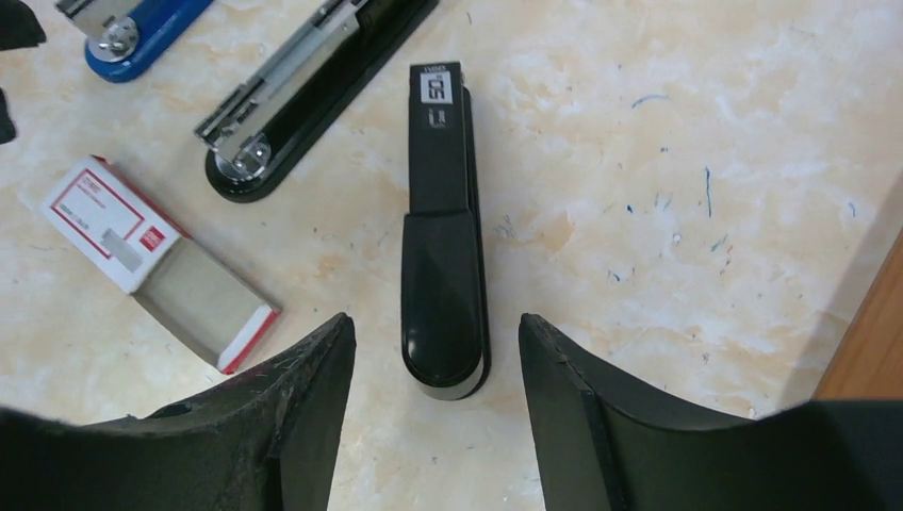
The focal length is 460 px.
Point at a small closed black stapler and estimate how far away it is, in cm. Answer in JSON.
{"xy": [442, 266], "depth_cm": 16.7}
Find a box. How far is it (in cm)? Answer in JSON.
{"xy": [117, 218], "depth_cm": 22.8}
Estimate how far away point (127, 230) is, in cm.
22.7
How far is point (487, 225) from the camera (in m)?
0.227
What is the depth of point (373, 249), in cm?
22.9
